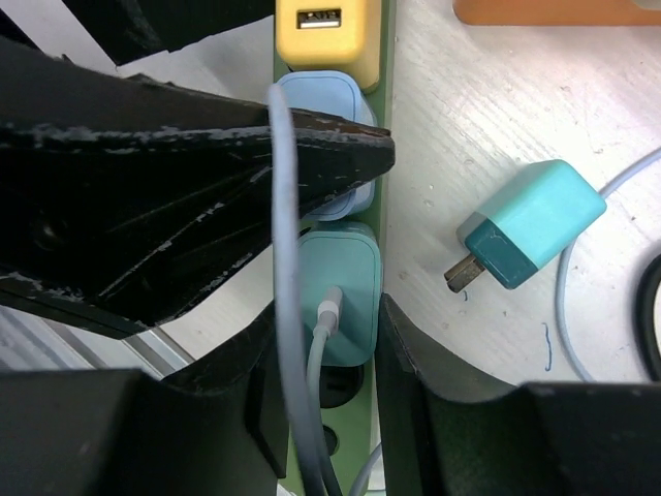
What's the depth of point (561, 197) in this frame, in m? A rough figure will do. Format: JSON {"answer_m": 0.14}
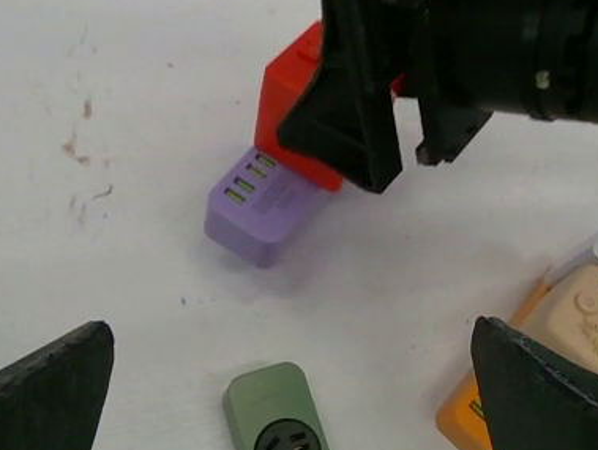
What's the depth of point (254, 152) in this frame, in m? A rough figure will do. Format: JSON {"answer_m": 0.36}
